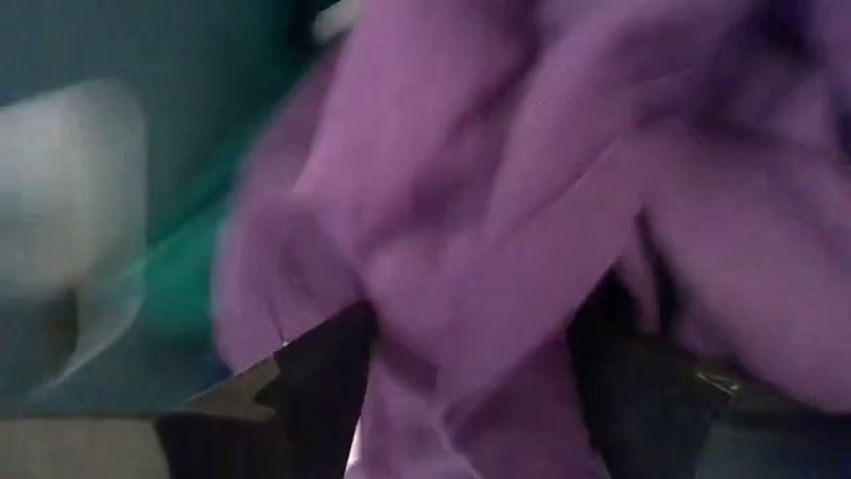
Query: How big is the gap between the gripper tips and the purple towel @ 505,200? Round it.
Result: 4 centimetres
